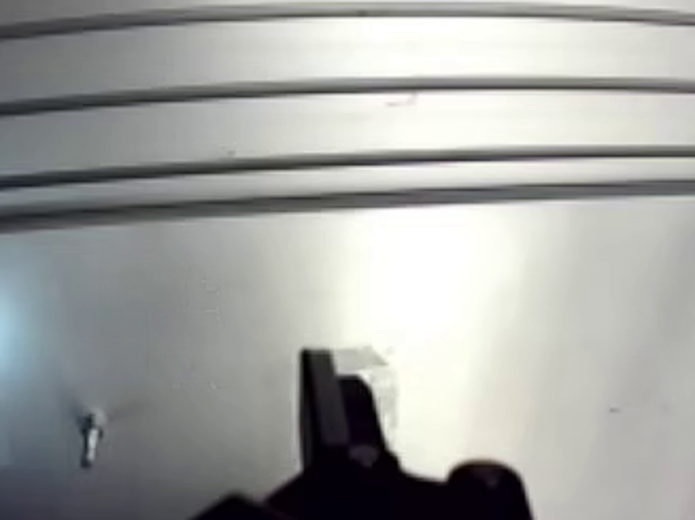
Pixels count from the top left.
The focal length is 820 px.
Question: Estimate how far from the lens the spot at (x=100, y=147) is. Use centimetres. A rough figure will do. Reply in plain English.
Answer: Along the camera's viewing axis, the spot at (x=100, y=147) is 50 centimetres out.

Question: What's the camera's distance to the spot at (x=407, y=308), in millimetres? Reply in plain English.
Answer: The spot at (x=407, y=308) is at a depth of 579 millimetres.

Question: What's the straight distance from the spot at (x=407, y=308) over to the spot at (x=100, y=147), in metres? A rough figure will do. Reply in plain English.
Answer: Measured point to point, the spot at (x=407, y=308) and the spot at (x=100, y=147) are 0.24 metres apart.

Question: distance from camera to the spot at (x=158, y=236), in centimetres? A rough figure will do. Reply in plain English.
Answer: The spot at (x=158, y=236) appears at a camera distance of 53 centimetres.

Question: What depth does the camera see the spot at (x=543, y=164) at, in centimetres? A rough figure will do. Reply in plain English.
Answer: The camera is separated from the spot at (x=543, y=164) by 56 centimetres.

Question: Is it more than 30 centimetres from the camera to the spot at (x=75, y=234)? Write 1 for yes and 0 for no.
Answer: 1

